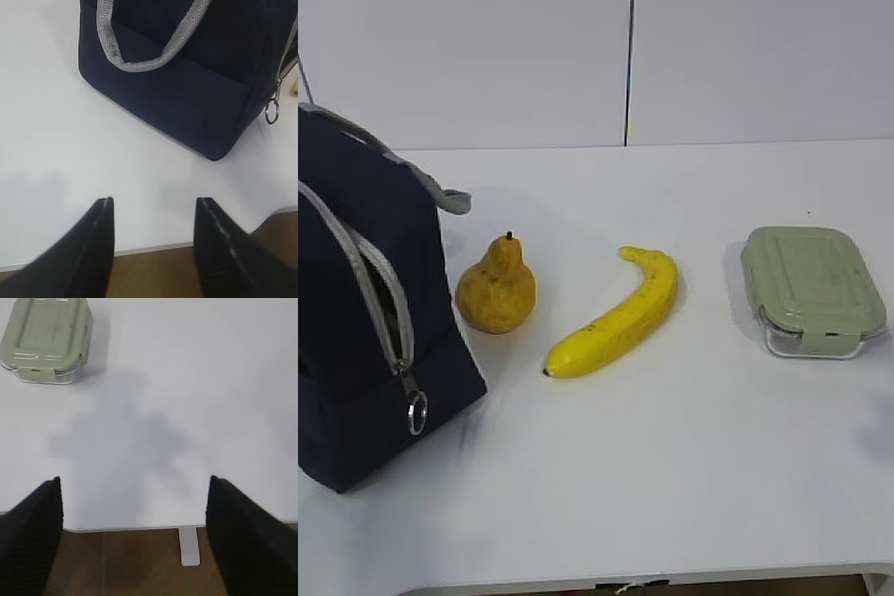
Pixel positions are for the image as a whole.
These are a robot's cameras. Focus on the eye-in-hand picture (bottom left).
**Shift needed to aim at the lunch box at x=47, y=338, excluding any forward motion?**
0.104 m left; 0.024 m up.

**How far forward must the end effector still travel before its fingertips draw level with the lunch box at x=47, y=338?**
0.308 m.

